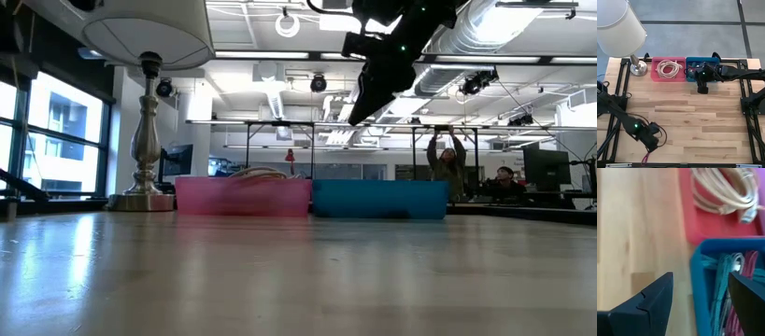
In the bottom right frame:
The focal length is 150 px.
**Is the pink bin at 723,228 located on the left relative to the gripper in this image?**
No

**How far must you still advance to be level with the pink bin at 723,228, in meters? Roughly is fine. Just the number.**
0.22

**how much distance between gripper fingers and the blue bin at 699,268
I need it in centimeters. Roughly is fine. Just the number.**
12

